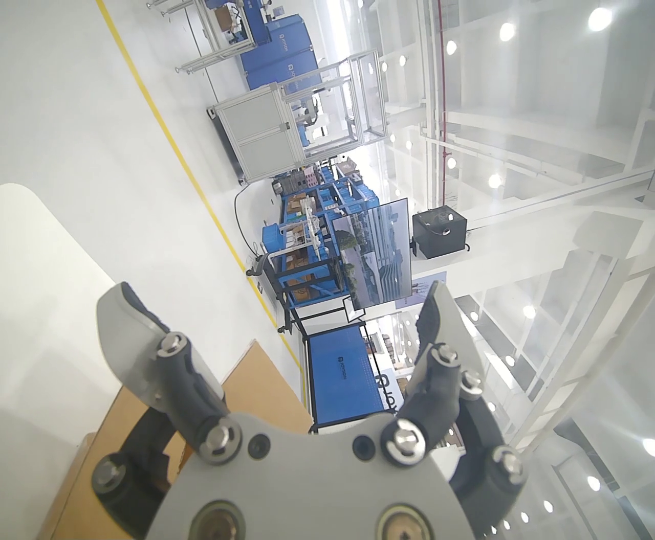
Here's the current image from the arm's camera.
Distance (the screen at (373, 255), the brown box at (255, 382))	258 cm
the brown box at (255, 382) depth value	35 cm
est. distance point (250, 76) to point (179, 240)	516 cm
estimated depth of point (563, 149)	336 cm
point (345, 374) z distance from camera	353 cm
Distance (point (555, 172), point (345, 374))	449 cm
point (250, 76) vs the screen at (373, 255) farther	point (250, 76)
